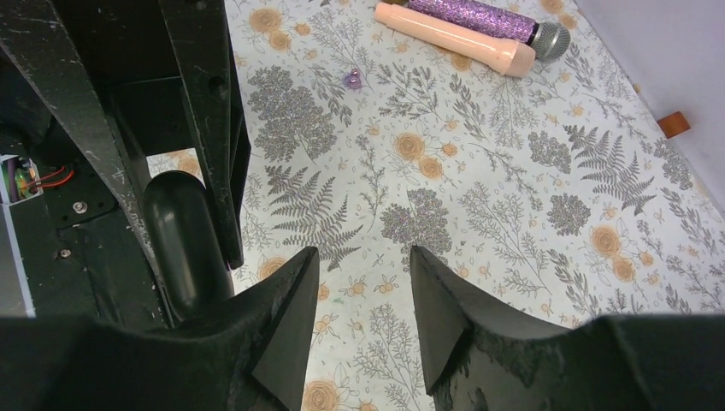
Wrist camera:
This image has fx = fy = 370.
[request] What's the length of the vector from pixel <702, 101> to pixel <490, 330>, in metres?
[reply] Estimated: 0.640 metres.
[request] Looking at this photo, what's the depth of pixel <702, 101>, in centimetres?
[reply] Roughly 49.9 centimetres from the viewpoint.
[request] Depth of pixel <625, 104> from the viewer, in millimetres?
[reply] The depth is 548 millimetres.
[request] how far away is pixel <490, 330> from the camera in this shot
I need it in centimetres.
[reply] The depth is 6.4 centimetres.
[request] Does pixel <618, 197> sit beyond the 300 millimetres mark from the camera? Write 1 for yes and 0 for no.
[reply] 1
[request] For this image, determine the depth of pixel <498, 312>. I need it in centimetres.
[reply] 8.0 centimetres or so.
